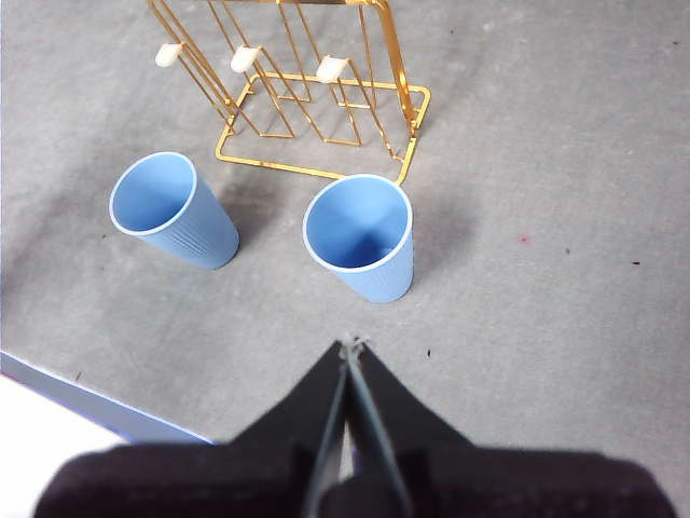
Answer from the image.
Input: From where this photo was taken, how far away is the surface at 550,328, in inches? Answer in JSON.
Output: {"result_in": 15.7}
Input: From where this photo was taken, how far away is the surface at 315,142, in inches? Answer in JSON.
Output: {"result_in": 21.1}
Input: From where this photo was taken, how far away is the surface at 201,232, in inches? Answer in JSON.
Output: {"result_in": 17.2}
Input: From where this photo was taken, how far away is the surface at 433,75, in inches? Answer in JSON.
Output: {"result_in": 21.0}
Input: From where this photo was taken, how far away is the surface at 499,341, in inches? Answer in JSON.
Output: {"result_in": 15.9}
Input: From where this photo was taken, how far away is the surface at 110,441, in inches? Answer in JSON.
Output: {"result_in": 17.7}
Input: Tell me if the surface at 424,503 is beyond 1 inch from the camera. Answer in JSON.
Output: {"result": true}
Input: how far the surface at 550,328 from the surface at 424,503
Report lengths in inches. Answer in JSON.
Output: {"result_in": 14.7}
